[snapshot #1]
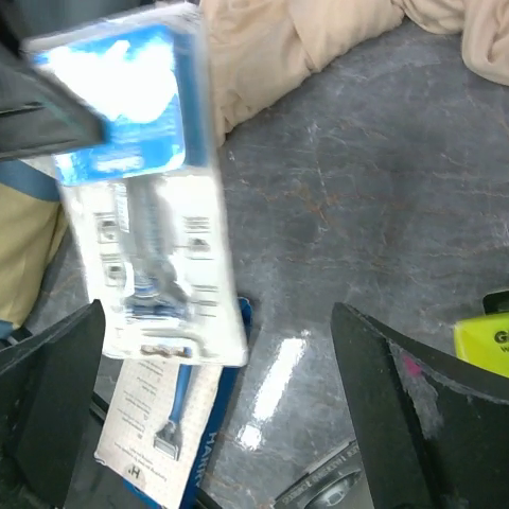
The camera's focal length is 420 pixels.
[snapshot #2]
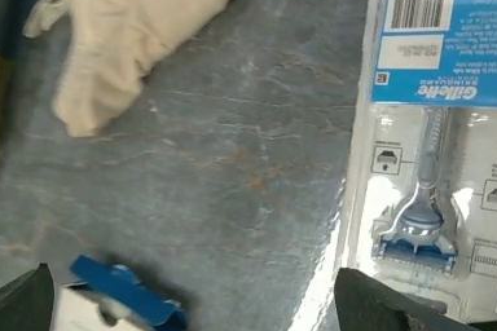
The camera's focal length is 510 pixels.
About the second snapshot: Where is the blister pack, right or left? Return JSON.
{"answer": "right"}
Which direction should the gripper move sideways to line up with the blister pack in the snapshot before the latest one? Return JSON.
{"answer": "left"}
